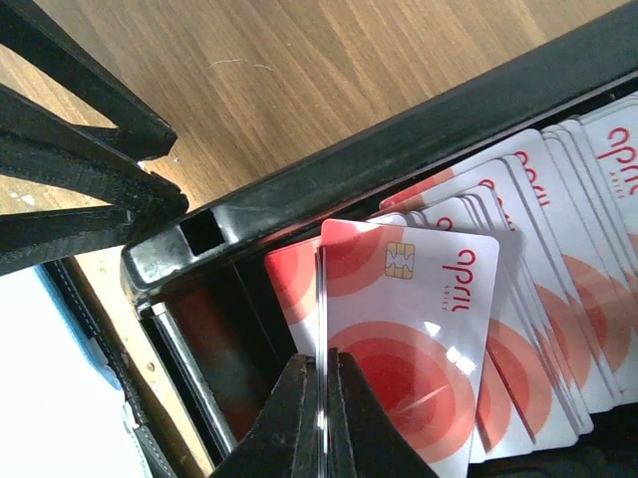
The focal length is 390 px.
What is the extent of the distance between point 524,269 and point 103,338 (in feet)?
0.529

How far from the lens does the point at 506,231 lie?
0.378 ft

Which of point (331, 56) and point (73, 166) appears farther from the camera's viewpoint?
point (331, 56)

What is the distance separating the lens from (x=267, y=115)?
145 millimetres

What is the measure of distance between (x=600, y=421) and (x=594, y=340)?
2.7 centimetres

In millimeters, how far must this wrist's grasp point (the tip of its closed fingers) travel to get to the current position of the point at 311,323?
42

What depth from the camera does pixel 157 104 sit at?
0.494 feet

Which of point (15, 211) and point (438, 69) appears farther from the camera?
point (15, 211)

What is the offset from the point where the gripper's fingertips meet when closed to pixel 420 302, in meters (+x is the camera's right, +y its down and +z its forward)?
(0.030, -0.014, 0.025)

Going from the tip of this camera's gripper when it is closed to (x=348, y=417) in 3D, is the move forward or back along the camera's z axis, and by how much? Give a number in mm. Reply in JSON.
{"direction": "back", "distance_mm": 33}

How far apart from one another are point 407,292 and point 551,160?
0.188ft

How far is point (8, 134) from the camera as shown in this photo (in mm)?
70

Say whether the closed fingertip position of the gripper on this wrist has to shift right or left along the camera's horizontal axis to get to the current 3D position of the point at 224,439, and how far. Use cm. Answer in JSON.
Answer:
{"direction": "left", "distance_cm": 2.7}

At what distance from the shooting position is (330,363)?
8.7 cm

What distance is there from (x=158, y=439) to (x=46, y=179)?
0.125 metres

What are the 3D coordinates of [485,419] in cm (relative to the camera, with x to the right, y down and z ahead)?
(5.2, 5.7, 12.3)

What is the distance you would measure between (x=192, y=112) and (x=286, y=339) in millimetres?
93

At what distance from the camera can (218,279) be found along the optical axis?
0.129m

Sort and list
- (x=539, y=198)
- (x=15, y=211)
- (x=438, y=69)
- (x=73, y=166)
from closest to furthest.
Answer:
(x=73, y=166)
(x=539, y=198)
(x=438, y=69)
(x=15, y=211)

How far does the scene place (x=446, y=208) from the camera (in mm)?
117

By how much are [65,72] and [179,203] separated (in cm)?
4.8

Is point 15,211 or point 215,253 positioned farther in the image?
point 15,211

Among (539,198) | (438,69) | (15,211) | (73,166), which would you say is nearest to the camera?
(73,166)

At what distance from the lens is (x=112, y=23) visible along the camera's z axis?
5.90 inches

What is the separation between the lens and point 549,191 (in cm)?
11.4

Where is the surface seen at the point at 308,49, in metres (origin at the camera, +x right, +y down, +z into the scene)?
(-0.004, -0.069, 0.140)

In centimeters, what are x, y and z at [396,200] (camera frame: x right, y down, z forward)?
(2.3, -1.2, 12.0)
